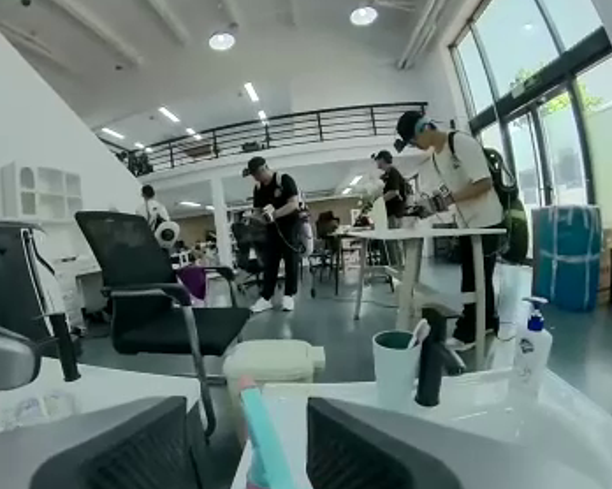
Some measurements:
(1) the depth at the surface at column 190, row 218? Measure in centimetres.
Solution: 681.1 centimetres
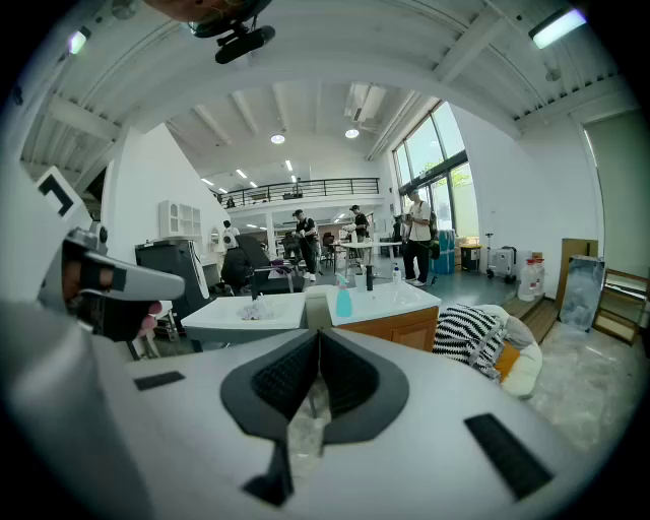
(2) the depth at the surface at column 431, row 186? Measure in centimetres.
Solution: 382.0 centimetres
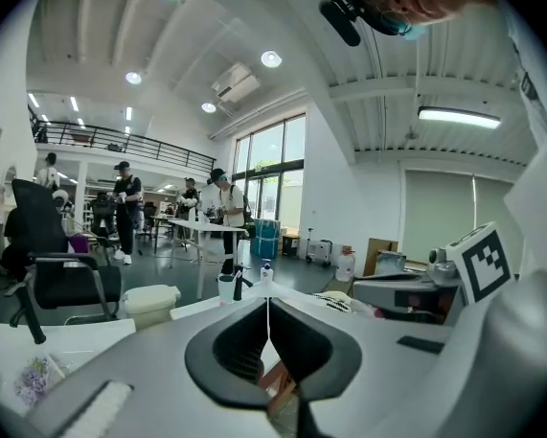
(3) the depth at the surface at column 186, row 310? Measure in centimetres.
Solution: 45.5 centimetres
